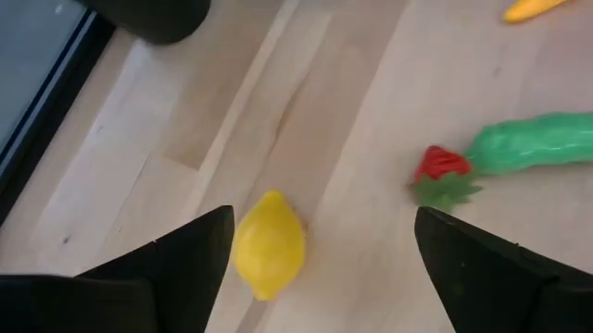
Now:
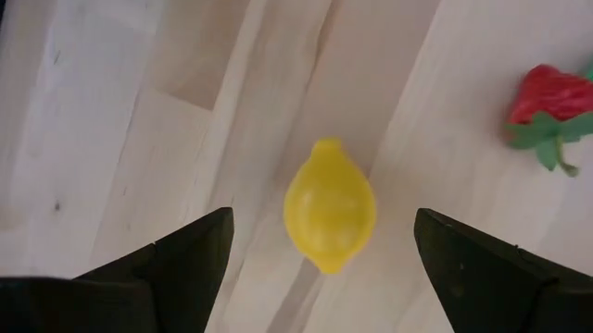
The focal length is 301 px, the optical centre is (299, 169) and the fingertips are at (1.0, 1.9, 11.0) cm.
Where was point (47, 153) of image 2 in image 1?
[71, 198]
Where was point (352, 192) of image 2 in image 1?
[284, 230]
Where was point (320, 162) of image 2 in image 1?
[266, 204]
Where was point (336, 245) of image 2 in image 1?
[268, 275]
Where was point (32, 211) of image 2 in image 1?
[47, 243]
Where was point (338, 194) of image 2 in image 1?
[273, 230]
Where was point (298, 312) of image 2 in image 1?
out of view
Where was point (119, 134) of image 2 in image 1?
[128, 185]
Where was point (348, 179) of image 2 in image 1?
[283, 221]
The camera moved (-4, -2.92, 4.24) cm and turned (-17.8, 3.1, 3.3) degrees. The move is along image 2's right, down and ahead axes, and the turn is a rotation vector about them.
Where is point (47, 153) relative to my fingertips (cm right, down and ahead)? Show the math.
Match in image 1: (71, 198)
Lens distortion: small
Corrected for the turn = (71, 198) rotated by (17.8, -3.1, -3.3) degrees = (41, 117)
Shift in y = 117 − 153 = -36 px
Pixels from centre = 117 − 169 = -52 px
Depth = (focal length × move down − pixels from centre × move ahead) ÷ shift = (301 × (-2.92) − (-52) × 4.24) ÷ (-36) = (-878.92 − (-220.48)) ÷ (-36) = -658.44 ÷ (-36) = 18.3 cm
Right of the camera ≈ -15.5 cm
Down from the camera ≈ -1.0 cm
Offset = (right, down, depth) − fingertips = (-15.5, -1.0, 18.3) − (1.0, 1.9, 11.0) = (-16.5, -2.9, 7.3) cm
Is that point where the fingertips would close? no
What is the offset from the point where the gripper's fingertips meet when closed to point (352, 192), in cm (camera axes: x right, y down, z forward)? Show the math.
Match in image 1: (284, 230)
Lens distortion: small
Corrected for the turn = (284, 230) rotated by (17.8, -3.1, -3.3) degrees = (269, 137)
Shift in x = 269 − 352 = -83 px
Pixels from centre = 269 − 299 = -30 px
Depth = (focal length × move right − pixels from centre × move ahead) ÷ shift = (301 × (-4) − (-30) × 4.24) ÷ (-83) = (-1204 − (-127.2)) ÷ (-83) = -1076.8 ÷ (-83) = 13.0 cm
Right of the camera = (x − centre x) × depth ÷ focal length = (352 − 299) × 13.0 ÷ 301 = 2.3 cm
Down from the camera = (y − centre y) × depth ÷ focal length = (192 − 169) × 13.0 ÷ 301 = 1.0 cm
Offset = (right, down, depth) − fingertips = (2.3, 1.0, 13.0) − (1.0, 1.9, 11.0) = (1.3, -0.9, 2.0) cm
Is that point where the fingertips would close? no
